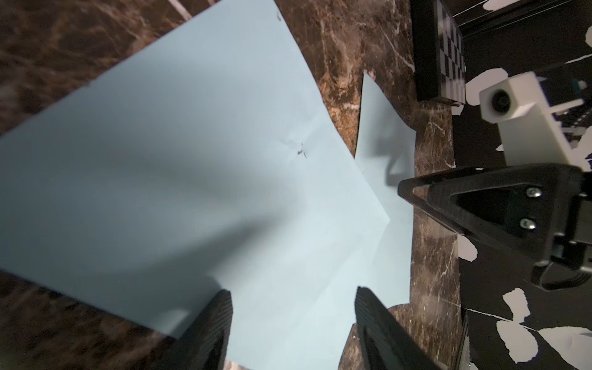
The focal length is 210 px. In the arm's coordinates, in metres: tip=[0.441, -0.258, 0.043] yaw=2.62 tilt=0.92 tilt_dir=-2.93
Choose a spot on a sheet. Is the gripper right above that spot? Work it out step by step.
Sheet: at (183, 182)
Spot straight below the gripper: (260, 282)
Offset right in the image ≈ -0.040 m
Offset up in the image ≈ 0.048 m
Image right, in the arm's axes = (cos(yaw), sin(yaw)) = (cos(2.62), sin(2.62)) = (-0.867, 0.498)
Image up, in the arm's axes = (-sin(yaw), cos(yaw)) = (-0.498, -0.867)
Move = offset right × image right + offset up × image up = -0.040 × (-0.867, 0.498) + 0.048 × (-0.498, -0.867) = (0.011, -0.062) m
New position = tip + move = (0.441, -0.258) + (0.011, -0.062) = (0.452, -0.320) m
Length of the move = √(0.011² + (-0.062)²) = 0.063 m
Lined up (within 0.02 m)? 0.063 ≥ 0.02, so no
